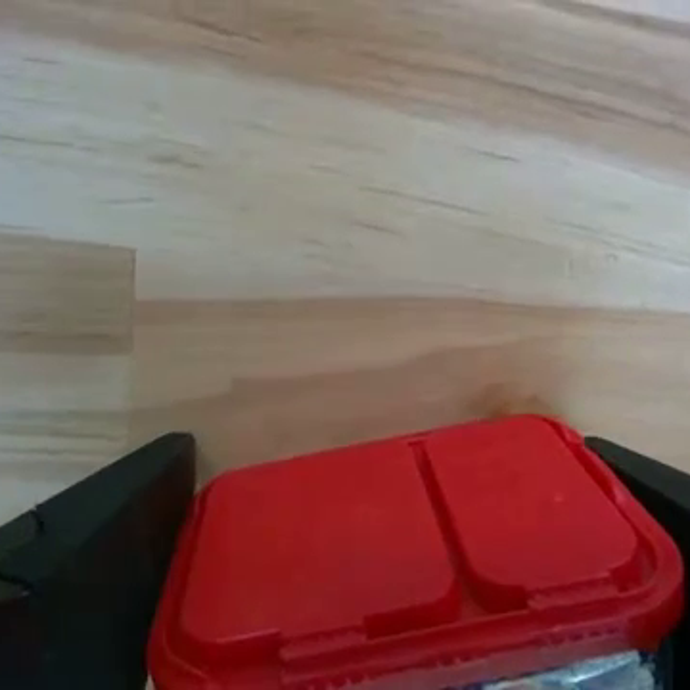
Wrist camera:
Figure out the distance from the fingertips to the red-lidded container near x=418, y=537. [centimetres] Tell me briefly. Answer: The gap from the gripper tips to the red-lidded container near x=418, y=537 is around 3.4 cm.
